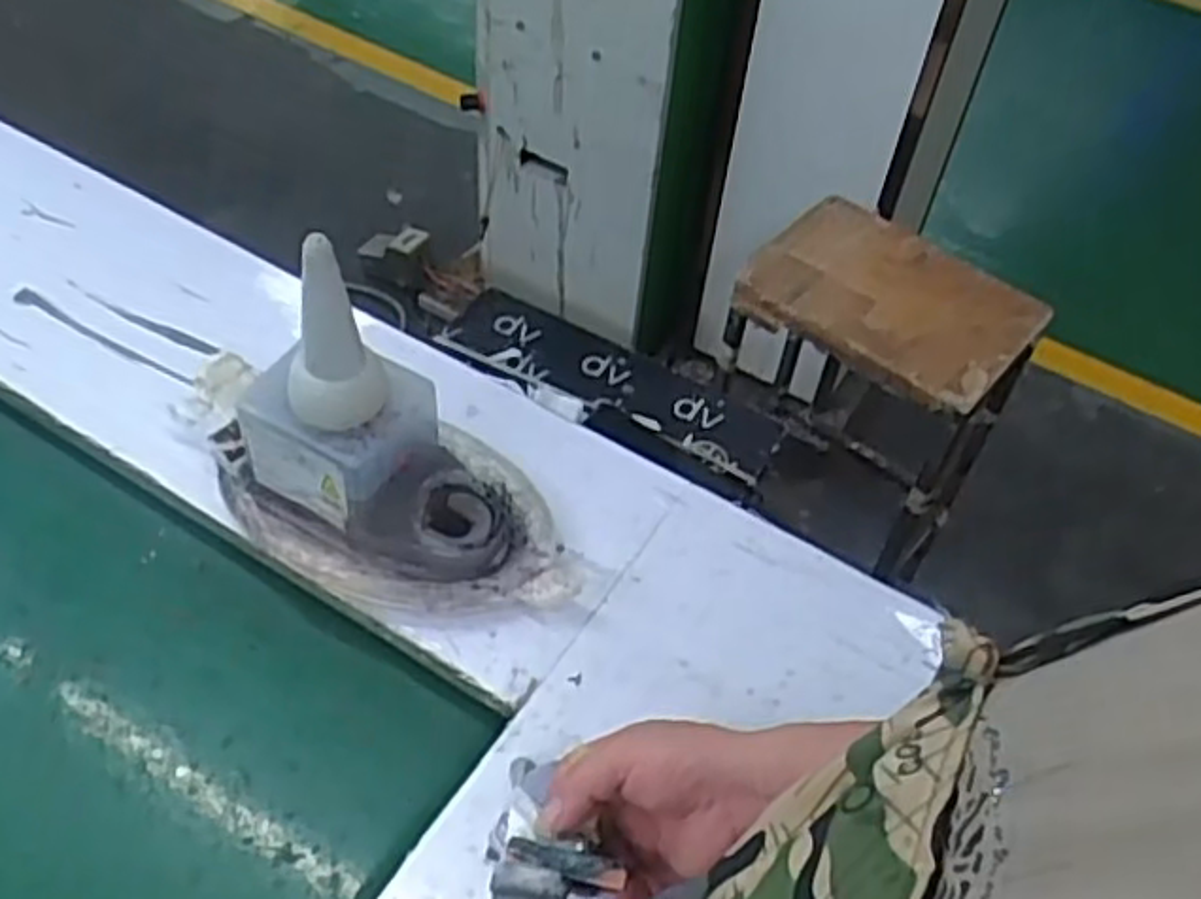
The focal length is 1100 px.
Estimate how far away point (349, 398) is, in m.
0.74
